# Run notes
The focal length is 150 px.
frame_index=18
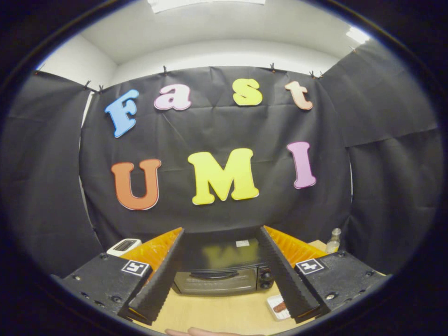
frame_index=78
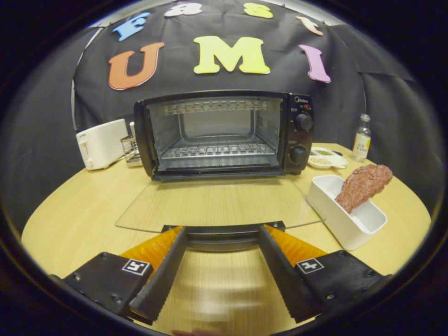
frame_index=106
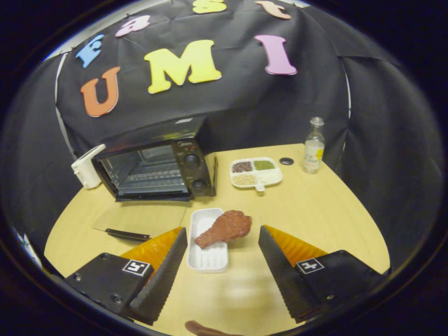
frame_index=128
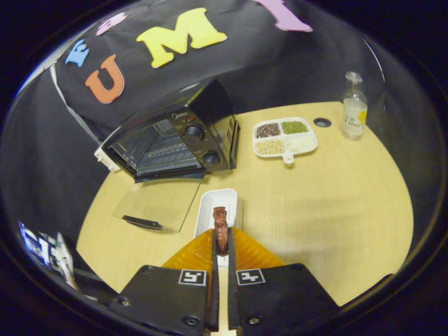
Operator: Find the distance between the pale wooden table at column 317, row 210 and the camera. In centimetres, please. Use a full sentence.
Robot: Along the camera's viewing axis, the pale wooden table at column 317, row 210 is 22.0 centimetres out.
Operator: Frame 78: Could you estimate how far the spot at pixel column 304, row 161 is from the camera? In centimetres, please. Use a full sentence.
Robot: The distance from the camera to the spot at pixel column 304, row 161 comes out to 28.2 centimetres.
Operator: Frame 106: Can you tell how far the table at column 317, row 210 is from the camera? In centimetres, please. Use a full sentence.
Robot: The distance from the camera to the table at column 317, row 210 is 30.5 centimetres.
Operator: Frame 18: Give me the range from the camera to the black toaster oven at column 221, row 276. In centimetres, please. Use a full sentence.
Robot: The black toaster oven at column 221, row 276 sits 31.7 centimetres from the camera.
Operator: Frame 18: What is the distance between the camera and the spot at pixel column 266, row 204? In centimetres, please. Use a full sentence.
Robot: Seen from the camera, the spot at pixel column 266, row 204 lies at a depth of 76.8 centimetres.
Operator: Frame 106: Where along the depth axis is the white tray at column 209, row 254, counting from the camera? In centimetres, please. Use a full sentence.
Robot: The white tray at column 209, row 254 sits 23.2 centimetres from the camera.
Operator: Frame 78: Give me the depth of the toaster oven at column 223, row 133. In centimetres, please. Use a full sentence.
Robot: The toaster oven at column 223, row 133 is at a depth of 49.8 centimetres.
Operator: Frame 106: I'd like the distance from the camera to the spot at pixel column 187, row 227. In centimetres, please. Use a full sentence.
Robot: Along the camera's viewing axis, the spot at pixel column 187, row 227 is 32.2 centimetres out.
